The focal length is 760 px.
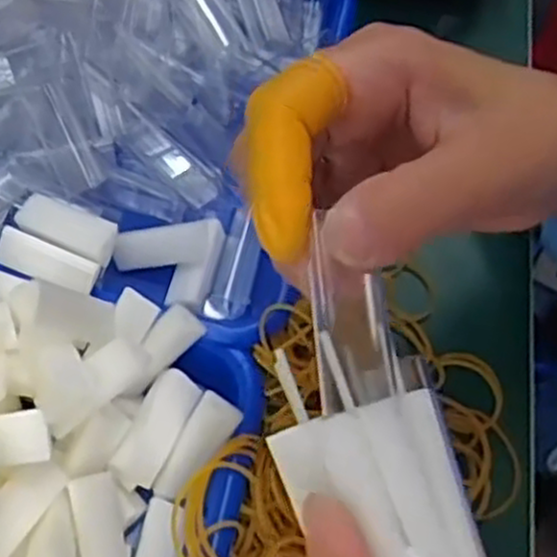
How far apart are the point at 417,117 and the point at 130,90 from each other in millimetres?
185

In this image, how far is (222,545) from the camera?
303 millimetres

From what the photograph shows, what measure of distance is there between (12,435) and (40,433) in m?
0.010

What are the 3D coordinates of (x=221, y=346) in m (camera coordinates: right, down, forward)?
(-0.026, 0.028, 0.338)

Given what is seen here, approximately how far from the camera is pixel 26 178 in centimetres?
35.5

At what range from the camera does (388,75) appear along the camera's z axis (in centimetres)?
21.6

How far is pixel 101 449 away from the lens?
30.9 centimetres

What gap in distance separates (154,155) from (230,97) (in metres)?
0.052

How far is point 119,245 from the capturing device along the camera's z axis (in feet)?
1.180

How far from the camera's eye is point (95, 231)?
0.331m

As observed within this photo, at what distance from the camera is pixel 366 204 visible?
20.0 cm

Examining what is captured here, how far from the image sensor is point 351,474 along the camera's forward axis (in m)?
0.195

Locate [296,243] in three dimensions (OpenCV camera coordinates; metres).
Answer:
(0.004, -0.010, 0.205)

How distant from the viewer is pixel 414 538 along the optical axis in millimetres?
199

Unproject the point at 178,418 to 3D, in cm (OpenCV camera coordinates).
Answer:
(-4.3, 5.6, 32.0)
